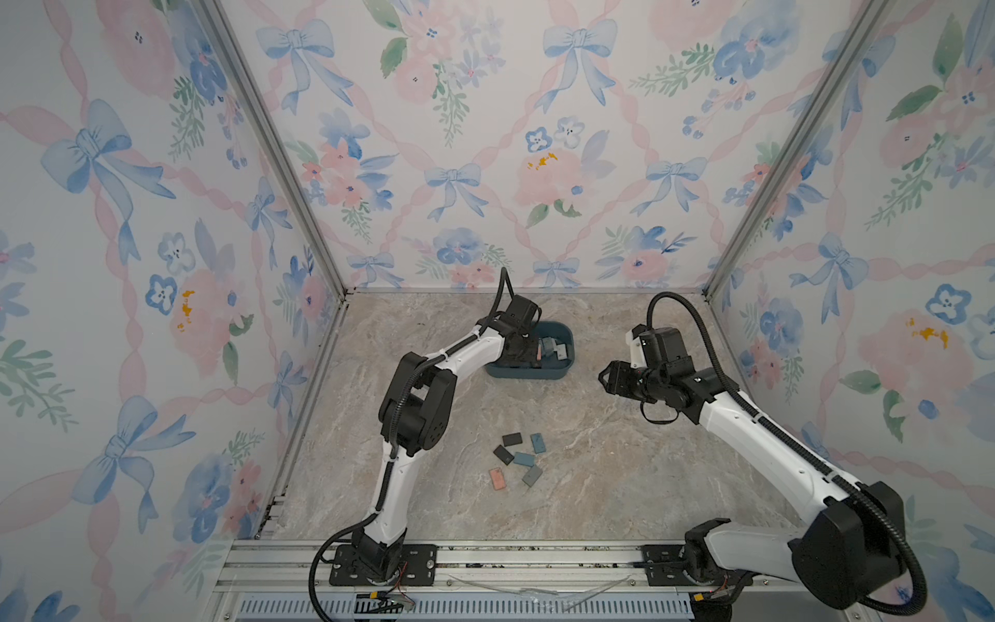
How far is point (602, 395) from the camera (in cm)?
99.6
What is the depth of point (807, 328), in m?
0.89
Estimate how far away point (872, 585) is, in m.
0.43
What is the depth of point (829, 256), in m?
0.82
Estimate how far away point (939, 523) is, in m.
0.61
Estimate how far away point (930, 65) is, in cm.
62.2
